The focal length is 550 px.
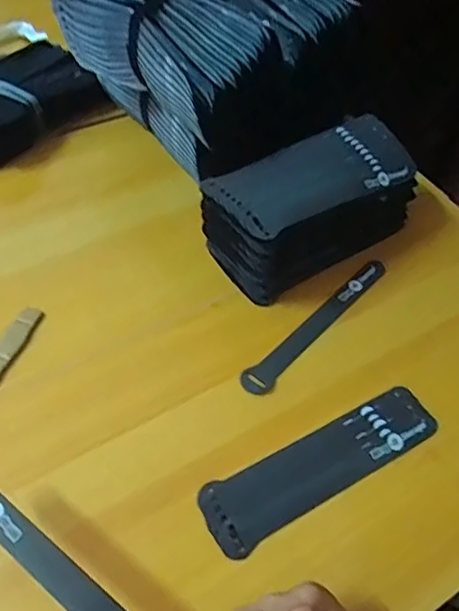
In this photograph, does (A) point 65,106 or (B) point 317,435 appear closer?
(B) point 317,435

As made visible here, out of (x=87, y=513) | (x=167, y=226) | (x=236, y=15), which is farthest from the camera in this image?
(x=167, y=226)

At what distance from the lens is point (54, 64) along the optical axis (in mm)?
721

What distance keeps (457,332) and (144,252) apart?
1.330 feet

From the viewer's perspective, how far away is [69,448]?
0.420 meters

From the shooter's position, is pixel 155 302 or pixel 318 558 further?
pixel 155 302

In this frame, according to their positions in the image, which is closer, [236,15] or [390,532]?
[390,532]

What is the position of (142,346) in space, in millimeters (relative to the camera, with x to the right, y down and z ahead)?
(-78, 37, 487)

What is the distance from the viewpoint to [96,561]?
0.368m

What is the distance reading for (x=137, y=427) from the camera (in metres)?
0.441

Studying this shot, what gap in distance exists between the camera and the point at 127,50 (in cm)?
51.2

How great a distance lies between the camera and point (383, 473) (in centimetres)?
41.4

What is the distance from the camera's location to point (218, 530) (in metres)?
0.379

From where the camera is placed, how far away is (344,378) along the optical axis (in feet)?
2.575

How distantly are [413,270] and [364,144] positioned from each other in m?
0.212

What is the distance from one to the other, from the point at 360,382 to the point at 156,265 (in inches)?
15.17

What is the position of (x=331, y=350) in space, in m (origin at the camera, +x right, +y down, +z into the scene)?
(0.145, 0.064, 0.774)

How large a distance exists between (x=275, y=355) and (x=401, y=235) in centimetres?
28.2

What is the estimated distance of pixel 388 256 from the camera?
2.256 ft

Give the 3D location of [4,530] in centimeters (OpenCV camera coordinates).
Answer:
(-13.4, 13.5, 32.1)

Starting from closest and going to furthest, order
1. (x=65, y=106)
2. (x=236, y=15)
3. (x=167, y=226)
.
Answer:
(x=236, y=15) < (x=167, y=226) < (x=65, y=106)

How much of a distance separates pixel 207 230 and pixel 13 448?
248mm

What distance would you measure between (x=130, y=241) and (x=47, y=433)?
0.210 meters
